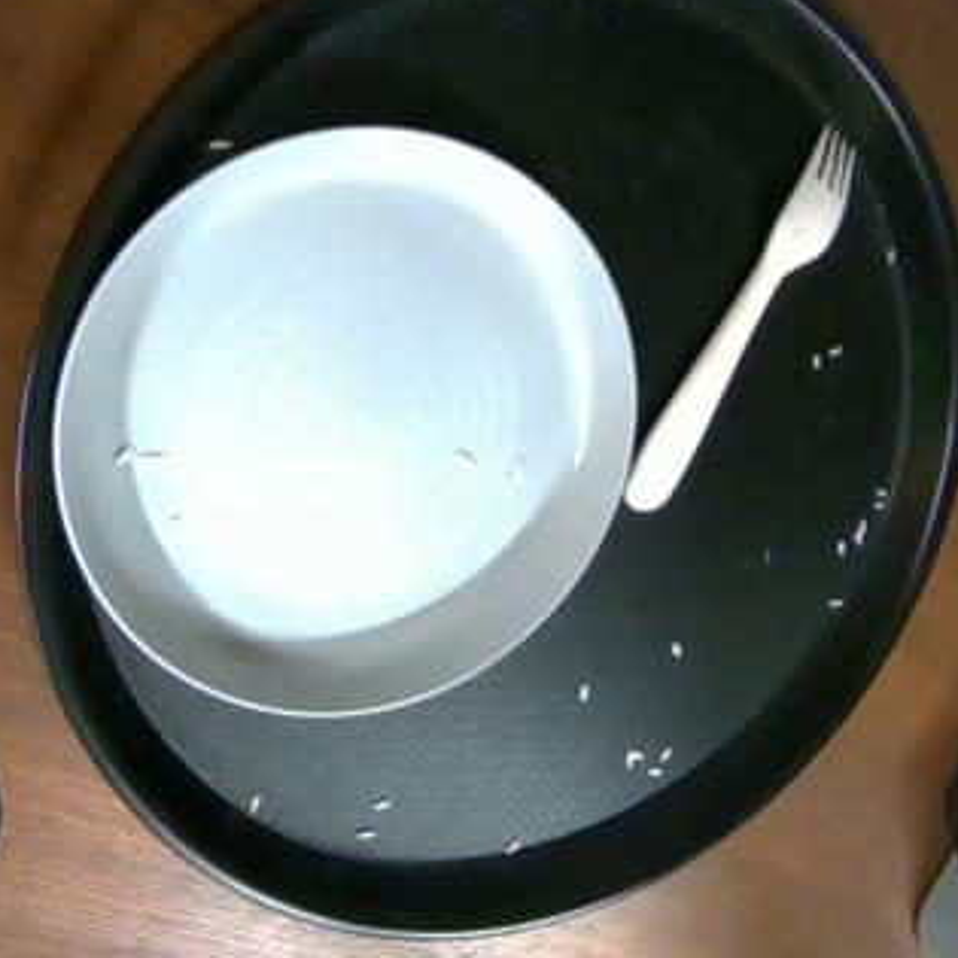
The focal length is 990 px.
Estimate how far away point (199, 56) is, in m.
0.281
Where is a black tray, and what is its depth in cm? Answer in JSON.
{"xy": [576, 34], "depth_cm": 32.5}
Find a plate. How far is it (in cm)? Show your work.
Pixel: (345, 415)
Endpoints: (345, 129), (345, 713)
Apparent size = 713 - 129 = 584 px
Actual size: about 19.2 cm
Distance from the camera = focal length * actual size / apparent size = 990 * 19.2 / 584 = 32.5 cm
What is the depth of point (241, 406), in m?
0.308
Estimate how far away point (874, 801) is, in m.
0.482
